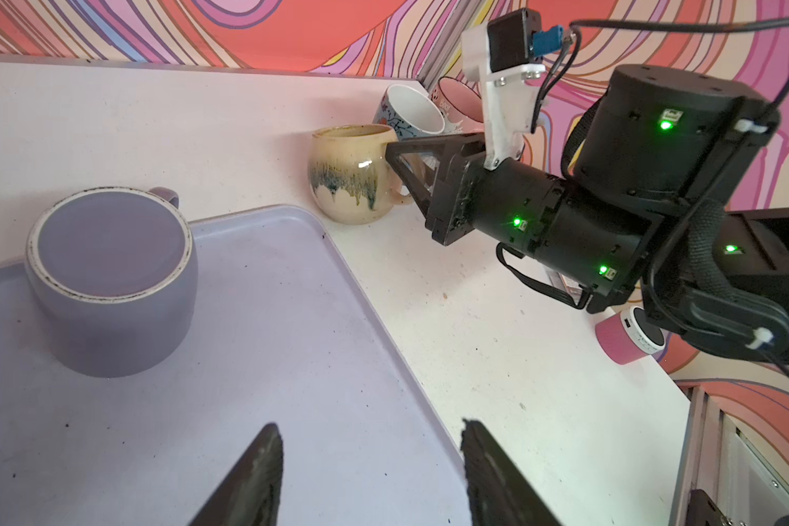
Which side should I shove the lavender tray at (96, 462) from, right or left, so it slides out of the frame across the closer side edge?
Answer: Right.
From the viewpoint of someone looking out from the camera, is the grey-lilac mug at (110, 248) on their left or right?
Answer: Left.
